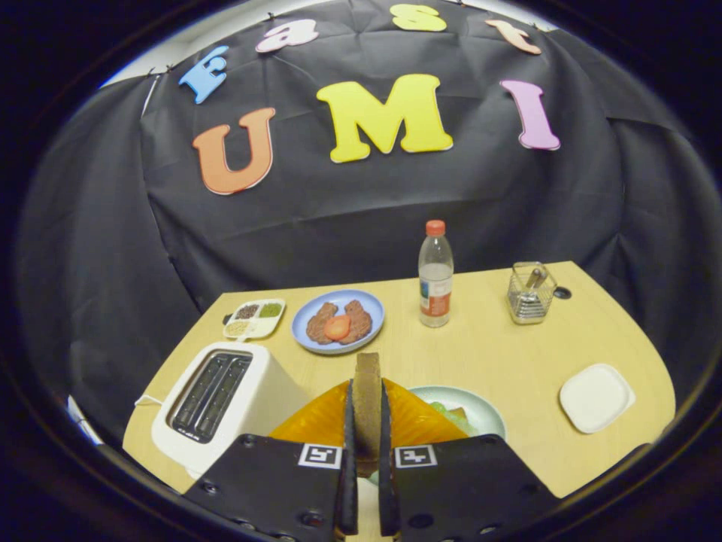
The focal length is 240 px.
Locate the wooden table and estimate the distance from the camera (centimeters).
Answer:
(500, 354), 35.8 centimeters

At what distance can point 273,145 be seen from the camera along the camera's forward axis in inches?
24.83

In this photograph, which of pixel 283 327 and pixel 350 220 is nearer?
pixel 283 327

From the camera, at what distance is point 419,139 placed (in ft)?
1.950

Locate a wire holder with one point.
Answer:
(529,294)

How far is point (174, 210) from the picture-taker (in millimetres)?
706

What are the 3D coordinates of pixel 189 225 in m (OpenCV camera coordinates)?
(-0.660, -0.202, 0.736)

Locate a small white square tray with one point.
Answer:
(595,397)

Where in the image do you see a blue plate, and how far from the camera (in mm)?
(305, 336), 498 mm

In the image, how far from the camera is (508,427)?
0.703 ft

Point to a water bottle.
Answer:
(435, 275)

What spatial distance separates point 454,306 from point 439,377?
0.231m

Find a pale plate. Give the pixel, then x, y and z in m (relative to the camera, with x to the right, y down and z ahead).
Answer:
[489,412], at (0.171, 0.219, 0.235)

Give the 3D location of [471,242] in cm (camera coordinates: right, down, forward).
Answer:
(35.5, -10.6, 72.2)

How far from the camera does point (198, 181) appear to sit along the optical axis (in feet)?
2.182

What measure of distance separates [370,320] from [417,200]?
426 mm

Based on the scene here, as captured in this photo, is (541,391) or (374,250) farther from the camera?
(374,250)

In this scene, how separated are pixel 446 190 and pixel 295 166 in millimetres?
464

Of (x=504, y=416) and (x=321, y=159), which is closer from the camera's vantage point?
(x=504, y=416)

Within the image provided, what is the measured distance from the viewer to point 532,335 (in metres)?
0.374

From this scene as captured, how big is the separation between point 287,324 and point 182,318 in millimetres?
612

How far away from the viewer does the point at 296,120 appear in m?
0.588

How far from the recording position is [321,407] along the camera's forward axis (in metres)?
0.103
